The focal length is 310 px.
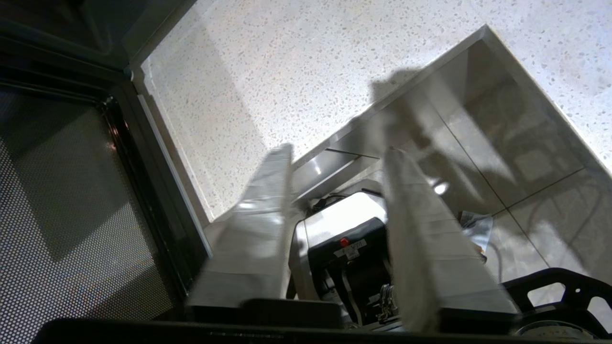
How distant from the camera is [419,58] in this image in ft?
0.94

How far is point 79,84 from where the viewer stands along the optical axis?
355mm

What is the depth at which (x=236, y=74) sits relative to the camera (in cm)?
36.1

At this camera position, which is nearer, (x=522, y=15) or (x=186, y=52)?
(x=522, y=15)

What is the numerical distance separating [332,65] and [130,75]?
271 mm

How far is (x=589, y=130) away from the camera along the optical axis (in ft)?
0.81

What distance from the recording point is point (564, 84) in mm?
250

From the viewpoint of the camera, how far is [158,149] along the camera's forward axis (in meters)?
0.40

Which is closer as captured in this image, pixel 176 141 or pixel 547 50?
pixel 547 50

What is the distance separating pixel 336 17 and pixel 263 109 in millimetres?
122

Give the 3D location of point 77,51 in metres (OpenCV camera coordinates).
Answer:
(-0.249, -0.133, 0.338)

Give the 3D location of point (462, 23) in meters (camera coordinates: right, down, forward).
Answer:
(0.138, -0.132, 0.272)

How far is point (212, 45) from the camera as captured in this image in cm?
37.1

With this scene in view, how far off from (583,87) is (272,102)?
10.94 inches

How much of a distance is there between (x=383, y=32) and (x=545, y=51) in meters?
0.14

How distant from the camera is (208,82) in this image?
1.233 feet
